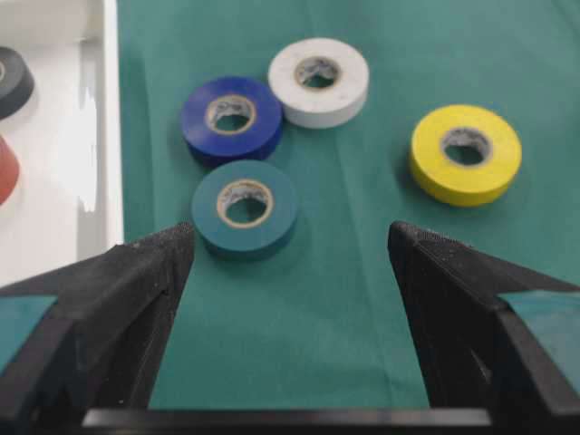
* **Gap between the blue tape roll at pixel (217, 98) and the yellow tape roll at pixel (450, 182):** 93 mm
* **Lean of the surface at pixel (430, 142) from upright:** 89°
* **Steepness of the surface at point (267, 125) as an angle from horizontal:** 1°
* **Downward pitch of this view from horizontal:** 60°
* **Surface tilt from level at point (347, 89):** 1°
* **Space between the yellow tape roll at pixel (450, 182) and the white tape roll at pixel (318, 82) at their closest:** 45 mm
